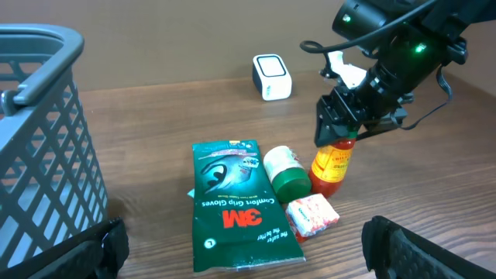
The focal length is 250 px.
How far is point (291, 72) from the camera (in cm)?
85.3
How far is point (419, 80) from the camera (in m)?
0.290
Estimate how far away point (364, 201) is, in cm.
46.5
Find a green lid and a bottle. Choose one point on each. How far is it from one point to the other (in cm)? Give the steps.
Green lid: pixel (291, 183), depth ≈ 42.0 cm
Bottle: pixel (329, 165), depth ≈ 42.0 cm
Offset in the image plane ≈ 7.0 cm
Depth offset = 42.0 - 42.0 = 0.0 cm
Total distance = √(offset in the image plane² + depth offset²) = √(7.0² + 0.0²) = 7.0 cm
